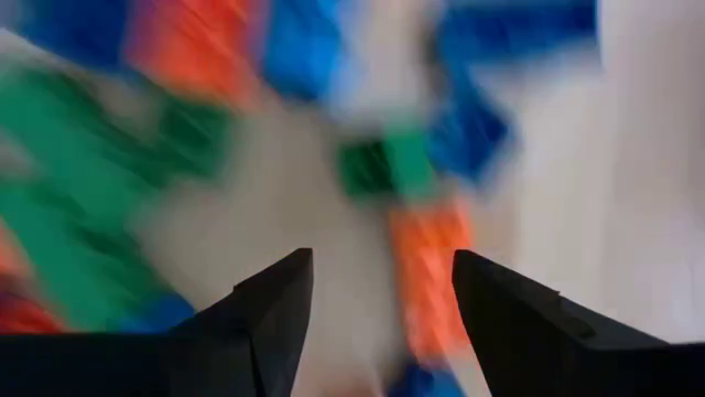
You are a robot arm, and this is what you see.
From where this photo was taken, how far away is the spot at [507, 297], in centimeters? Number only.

7.6

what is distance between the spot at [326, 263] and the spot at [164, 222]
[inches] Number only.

2.9

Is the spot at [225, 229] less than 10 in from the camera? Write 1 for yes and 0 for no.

1

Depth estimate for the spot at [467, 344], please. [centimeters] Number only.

17.0

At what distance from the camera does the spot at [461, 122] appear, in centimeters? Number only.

15.8

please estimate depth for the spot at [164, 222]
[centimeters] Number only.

15.7

